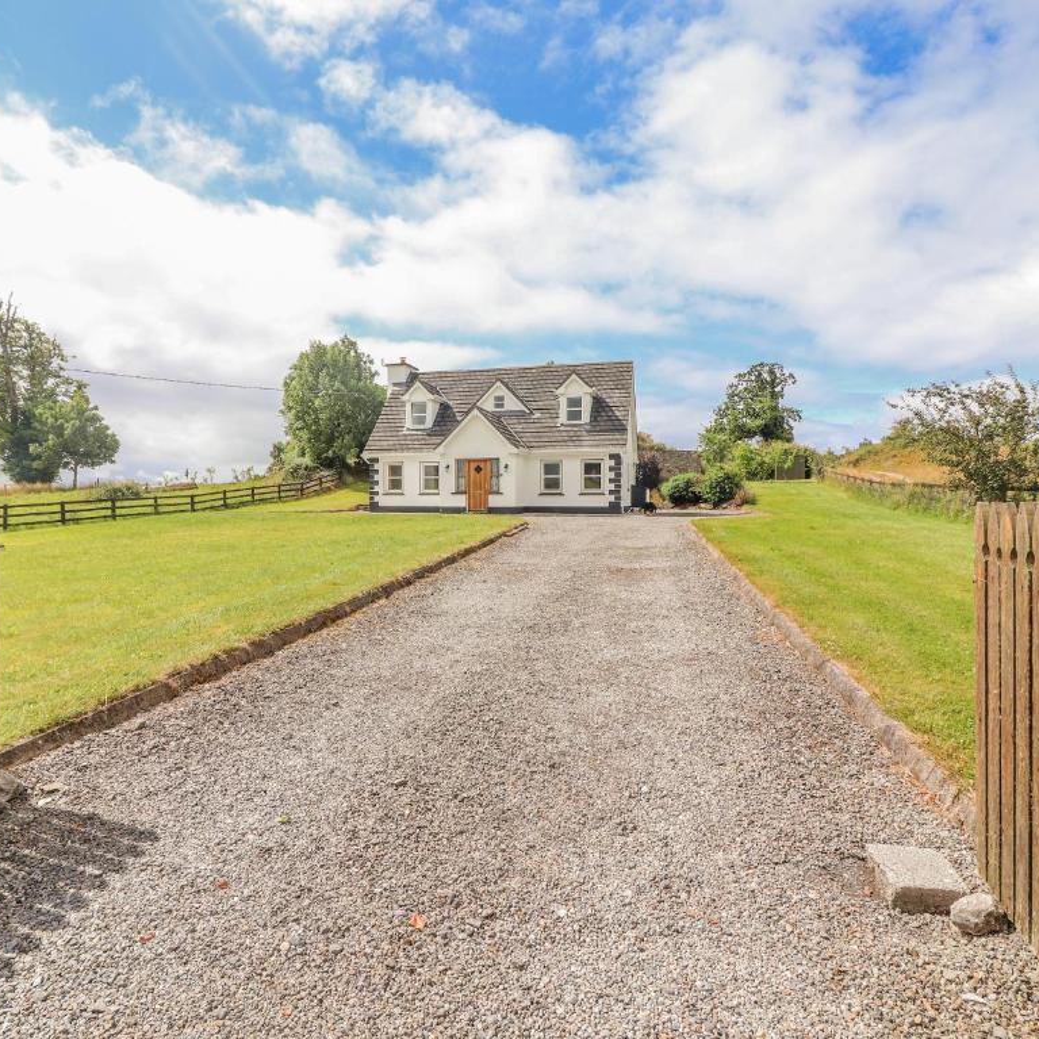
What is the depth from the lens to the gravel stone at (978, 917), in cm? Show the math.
Edges: (948, 915), (1005, 916)
Actual size parallel to the image plane ≈ 25.5 cm
Size in the image = √((1005 − 948)² + (916 − 915)²) = 57 px
Focal length ≈ 690 px
Distance from the camera = focal length × actual size ÷ size in the image = 690 × 25.5 ÷ 57 = 308.7 cm
